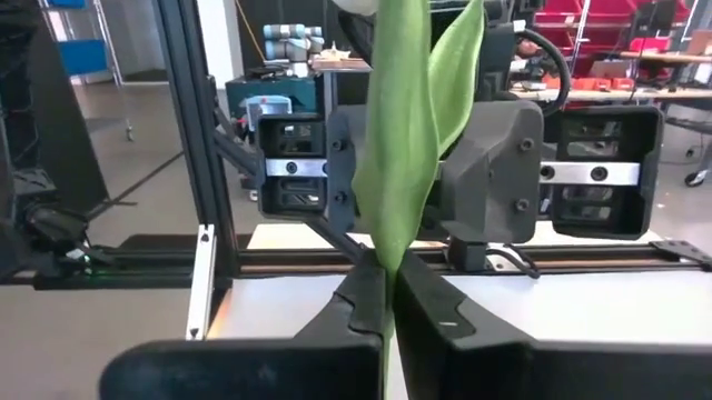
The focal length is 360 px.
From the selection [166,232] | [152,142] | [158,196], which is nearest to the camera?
[166,232]

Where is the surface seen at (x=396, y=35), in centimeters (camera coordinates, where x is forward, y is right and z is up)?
(7.8, 0.8, 3.7)

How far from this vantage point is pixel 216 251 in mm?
482

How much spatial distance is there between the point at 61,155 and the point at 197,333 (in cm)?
239.4

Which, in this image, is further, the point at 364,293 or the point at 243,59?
the point at 243,59

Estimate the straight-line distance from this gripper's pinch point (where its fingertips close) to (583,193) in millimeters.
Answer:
104

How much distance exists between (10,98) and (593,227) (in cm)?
58.9

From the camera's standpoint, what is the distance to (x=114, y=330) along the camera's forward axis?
1491 millimetres

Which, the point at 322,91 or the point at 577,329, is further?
the point at 322,91

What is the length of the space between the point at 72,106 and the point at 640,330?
293.4cm

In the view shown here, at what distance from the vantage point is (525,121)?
139 mm

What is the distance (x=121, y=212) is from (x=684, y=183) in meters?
4.204

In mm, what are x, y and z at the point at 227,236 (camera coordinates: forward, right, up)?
(489, -177, -46)

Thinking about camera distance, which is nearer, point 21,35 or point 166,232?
point 21,35

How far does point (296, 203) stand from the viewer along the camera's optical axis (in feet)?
0.641

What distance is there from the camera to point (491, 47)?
167mm

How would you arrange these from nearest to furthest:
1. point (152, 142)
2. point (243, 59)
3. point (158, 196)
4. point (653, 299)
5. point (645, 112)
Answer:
point (645, 112)
point (653, 299)
point (158, 196)
point (152, 142)
point (243, 59)

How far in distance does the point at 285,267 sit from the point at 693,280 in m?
0.593

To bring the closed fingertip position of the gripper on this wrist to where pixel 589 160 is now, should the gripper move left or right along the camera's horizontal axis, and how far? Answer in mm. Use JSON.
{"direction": "right", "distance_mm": 90}

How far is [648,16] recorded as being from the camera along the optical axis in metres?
3.407

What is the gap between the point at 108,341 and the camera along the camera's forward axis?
4.723 feet

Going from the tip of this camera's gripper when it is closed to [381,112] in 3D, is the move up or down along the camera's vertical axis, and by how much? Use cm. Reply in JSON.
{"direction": "up", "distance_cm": 3.9}

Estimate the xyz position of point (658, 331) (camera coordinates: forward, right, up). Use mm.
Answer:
(431, 363, -157)

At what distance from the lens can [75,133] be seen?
2.263 m

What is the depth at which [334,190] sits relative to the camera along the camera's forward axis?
16.5 cm

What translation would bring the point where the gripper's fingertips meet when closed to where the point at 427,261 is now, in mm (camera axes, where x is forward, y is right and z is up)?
(437, 96, -72)

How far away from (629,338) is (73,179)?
2.793 meters
